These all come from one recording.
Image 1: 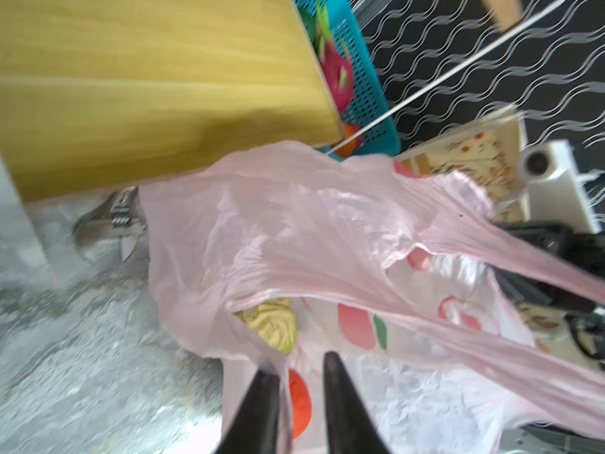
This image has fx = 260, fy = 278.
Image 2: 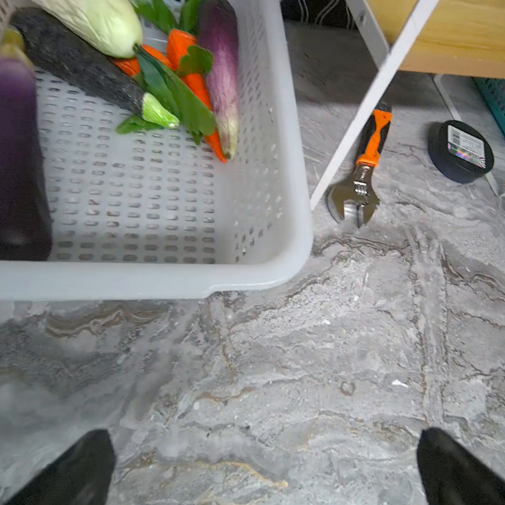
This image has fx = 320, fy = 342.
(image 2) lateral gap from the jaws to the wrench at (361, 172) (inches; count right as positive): +4.4
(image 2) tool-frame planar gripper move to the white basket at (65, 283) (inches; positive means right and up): [-3.6, +0.6]
